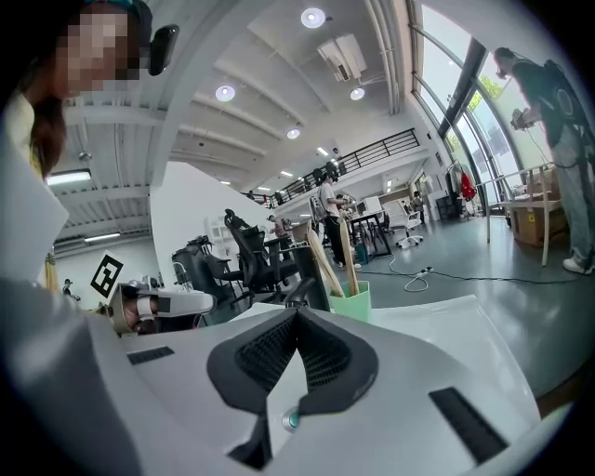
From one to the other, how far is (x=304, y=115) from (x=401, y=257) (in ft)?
22.756

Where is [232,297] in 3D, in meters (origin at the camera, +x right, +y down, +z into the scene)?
(-1.130, 1.016, 2.181)

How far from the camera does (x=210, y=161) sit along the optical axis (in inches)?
240.19

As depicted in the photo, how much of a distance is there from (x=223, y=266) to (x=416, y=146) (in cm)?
678.5

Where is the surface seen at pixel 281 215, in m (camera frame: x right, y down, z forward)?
(-0.952, -1.283, 7.533)

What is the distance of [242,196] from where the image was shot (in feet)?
14.556

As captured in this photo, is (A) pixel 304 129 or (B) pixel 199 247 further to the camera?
(A) pixel 304 129

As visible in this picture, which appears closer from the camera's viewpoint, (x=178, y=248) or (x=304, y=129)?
(x=178, y=248)

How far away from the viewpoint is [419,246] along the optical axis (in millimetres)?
1918

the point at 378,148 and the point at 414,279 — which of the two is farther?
the point at 378,148

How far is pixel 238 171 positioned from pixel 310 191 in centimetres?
489.3

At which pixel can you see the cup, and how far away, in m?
(351,302), 0.189 m

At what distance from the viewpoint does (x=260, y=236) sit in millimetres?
2178

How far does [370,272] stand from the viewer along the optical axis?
169.1 cm

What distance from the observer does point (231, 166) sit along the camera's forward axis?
283.83 inches

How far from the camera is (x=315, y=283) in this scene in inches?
10.10

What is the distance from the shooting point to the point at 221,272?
6.064 ft

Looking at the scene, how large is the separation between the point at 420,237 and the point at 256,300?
3001 millimetres
